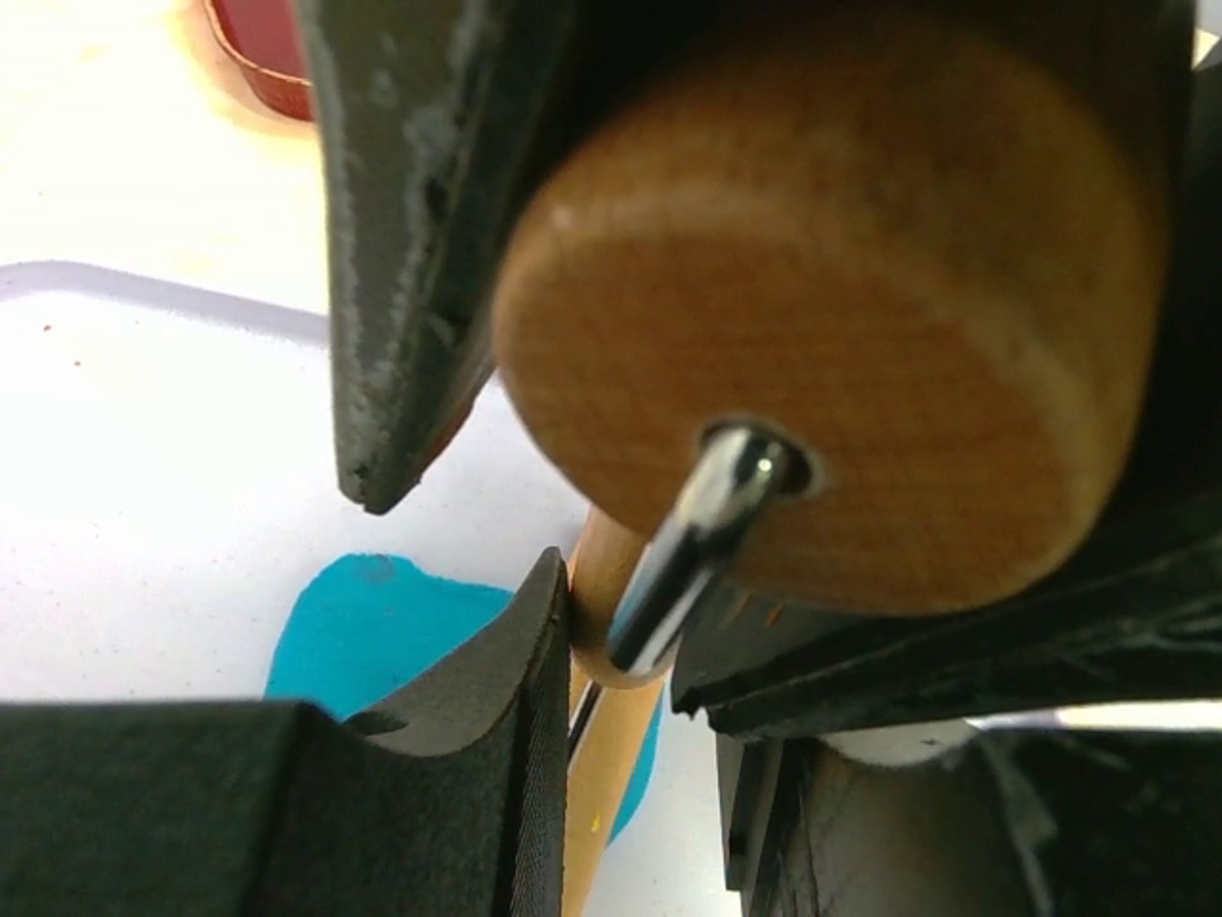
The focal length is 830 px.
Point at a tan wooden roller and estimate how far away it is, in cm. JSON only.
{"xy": [839, 253], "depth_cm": 3.8}
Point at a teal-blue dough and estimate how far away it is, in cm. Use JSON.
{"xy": [384, 616], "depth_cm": 19.8}
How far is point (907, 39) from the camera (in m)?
0.039
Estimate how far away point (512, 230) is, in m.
0.045
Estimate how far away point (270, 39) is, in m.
0.295
